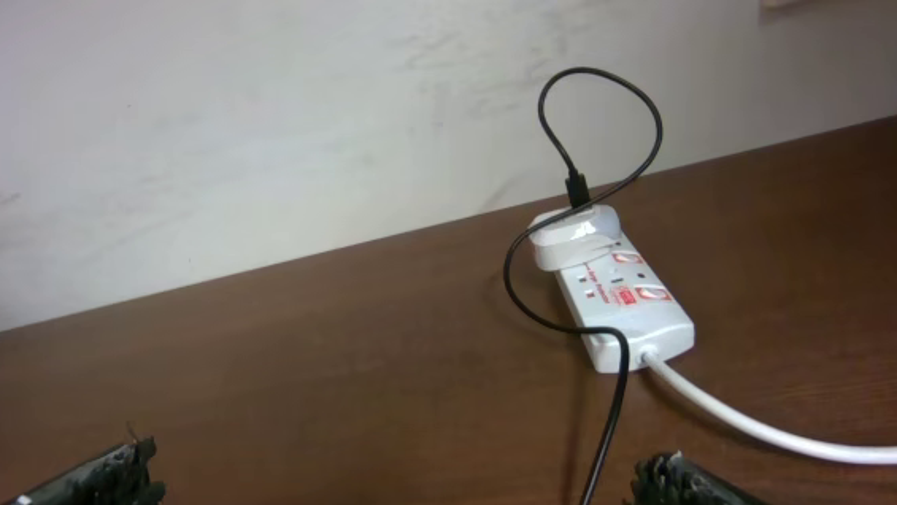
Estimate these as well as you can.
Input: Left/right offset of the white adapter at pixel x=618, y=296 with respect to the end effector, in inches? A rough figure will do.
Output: Roughly 6 in to the right for the white adapter at pixel x=618, y=296.
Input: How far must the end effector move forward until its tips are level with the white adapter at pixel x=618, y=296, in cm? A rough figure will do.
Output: The white adapter at pixel x=618, y=296: 26 cm.
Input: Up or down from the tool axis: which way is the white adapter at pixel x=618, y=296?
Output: In the gripper's own frame, the vertical direction toward the white adapter at pixel x=618, y=296 is down.
